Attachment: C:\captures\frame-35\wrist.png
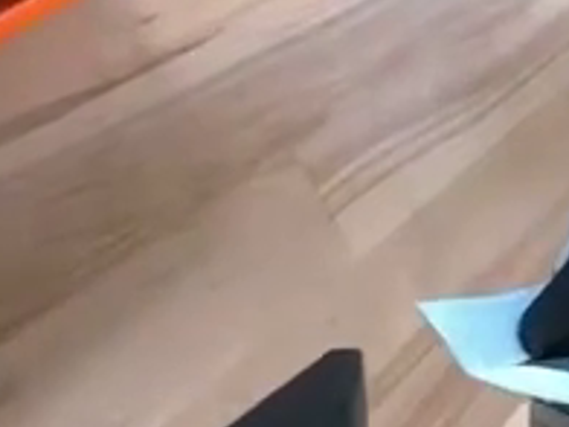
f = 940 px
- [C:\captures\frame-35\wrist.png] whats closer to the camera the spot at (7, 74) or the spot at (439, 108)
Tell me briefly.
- Closer: the spot at (7, 74)
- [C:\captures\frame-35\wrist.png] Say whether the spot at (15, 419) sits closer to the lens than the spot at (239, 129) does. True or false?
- True.
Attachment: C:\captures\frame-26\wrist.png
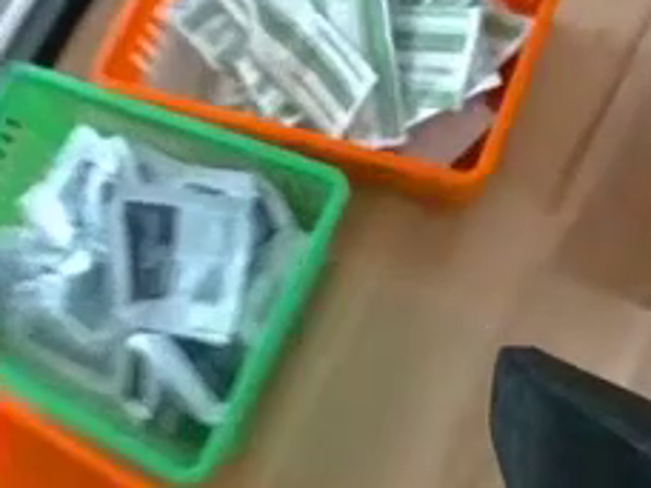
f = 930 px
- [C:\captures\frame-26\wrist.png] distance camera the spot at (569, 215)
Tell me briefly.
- Maybe 34.6cm.
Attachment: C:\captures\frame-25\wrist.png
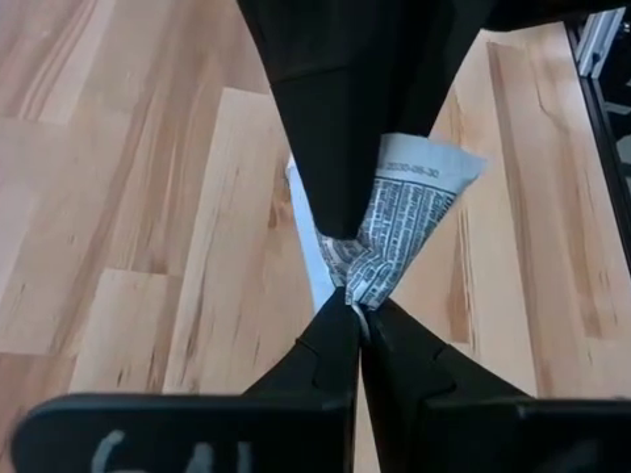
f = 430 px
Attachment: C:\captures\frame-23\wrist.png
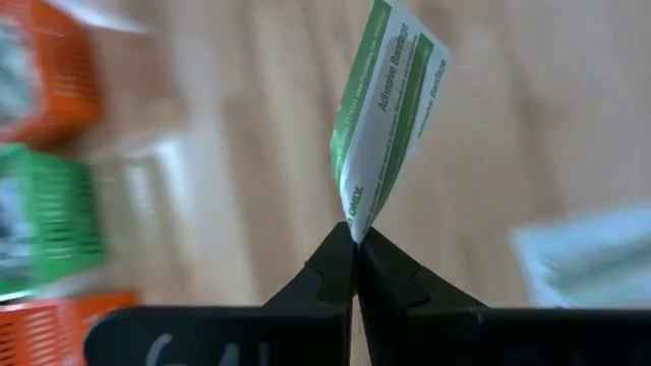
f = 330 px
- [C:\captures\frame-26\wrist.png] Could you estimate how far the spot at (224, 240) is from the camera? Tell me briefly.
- It's 31.7cm away.
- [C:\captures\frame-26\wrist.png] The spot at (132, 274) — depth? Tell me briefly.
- Close to 30.8cm.
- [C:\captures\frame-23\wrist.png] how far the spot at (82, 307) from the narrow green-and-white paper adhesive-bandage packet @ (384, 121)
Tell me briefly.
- That's roughly 25.9cm.
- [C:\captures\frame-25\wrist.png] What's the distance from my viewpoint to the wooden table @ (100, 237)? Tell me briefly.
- The camera is 24.5cm from the wooden table @ (100, 237).
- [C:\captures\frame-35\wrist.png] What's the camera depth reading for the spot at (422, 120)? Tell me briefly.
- Around 36.1cm.
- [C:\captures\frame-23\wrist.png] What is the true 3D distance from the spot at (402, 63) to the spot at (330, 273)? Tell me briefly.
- roughly 6.8cm
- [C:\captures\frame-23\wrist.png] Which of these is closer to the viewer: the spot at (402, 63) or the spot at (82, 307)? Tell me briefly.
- It's the spot at (402, 63).
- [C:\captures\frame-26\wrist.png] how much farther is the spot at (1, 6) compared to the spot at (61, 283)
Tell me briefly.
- The spot at (1, 6) is 125.6cm farther back.
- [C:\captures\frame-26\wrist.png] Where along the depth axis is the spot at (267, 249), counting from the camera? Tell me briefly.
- The camera is 32.5cm from the spot at (267, 249).
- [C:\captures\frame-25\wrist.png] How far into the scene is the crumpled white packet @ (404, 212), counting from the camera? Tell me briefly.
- Depth: 9.1cm.
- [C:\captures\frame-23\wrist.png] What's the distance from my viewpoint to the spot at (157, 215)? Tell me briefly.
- The depth is 26.1cm.
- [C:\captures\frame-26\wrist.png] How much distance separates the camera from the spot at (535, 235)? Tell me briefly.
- 34.7cm, roughly.
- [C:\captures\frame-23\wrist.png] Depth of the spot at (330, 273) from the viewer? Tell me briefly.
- I'd say 7.1cm.
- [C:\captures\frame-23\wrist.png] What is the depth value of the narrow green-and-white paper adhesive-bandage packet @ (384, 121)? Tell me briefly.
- The camera is 9.7cm from the narrow green-and-white paper adhesive-bandage packet @ (384, 121).
